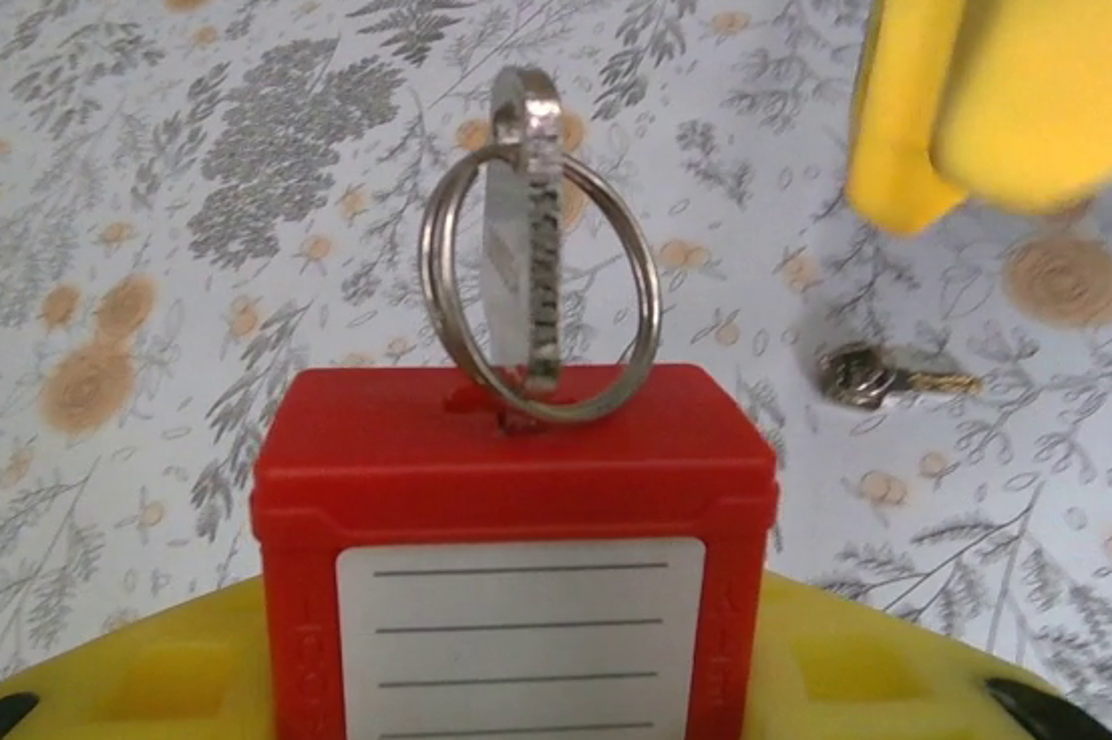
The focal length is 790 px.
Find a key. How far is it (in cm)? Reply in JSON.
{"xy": [859, 377], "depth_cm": 27.5}
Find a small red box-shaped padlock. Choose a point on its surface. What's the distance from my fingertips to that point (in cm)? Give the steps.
Where the fingertips would meet: pixel (508, 599), depth ≈ 9.4 cm
Small red box-shaped padlock: pixel (511, 614), depth ≈ 5.7 cm
Forward = object depth - fingertip depth = 5.7 - 9.4 = -3.7 cm
Right of the fingertips ≈ 0.0 cm
Down from the fingertips ≈ -1.2 cm
Total distance = sqrt(forward^2 + right^2 + down^2) = sqrt((-3.7)^2 + 0.0^2 + (-1.2)^2) = 3.9 cm
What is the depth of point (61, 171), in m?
0.436
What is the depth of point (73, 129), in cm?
45.3
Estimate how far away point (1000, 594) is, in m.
0.236
